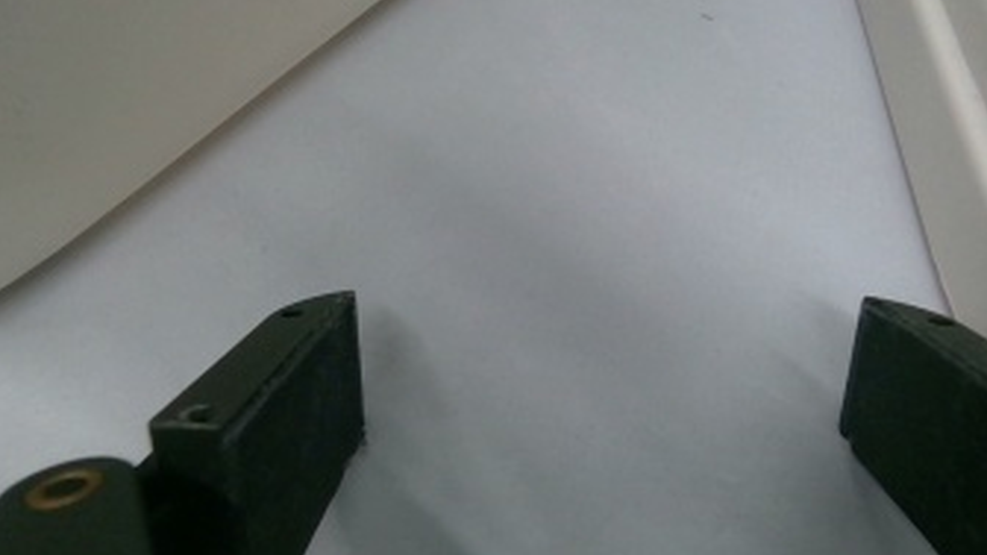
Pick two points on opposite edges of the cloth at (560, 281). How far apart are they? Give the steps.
Physical size ≈ 17.0 cm
Opposite edges: (24, 281), (935, 281)
Apparent size = 935 - 24 = 911 px
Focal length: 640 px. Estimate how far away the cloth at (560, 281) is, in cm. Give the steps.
Depth = focal length × physical size / apparent size = 640 × 17.0 / 911 = 11.9 cm
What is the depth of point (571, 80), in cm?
14.0
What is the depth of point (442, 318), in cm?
11.5
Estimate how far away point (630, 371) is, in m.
0.11
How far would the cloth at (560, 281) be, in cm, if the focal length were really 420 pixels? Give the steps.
Depth = focal length × physical size / apparent size = 420 × 17.0 / 911 = 7.8 cm
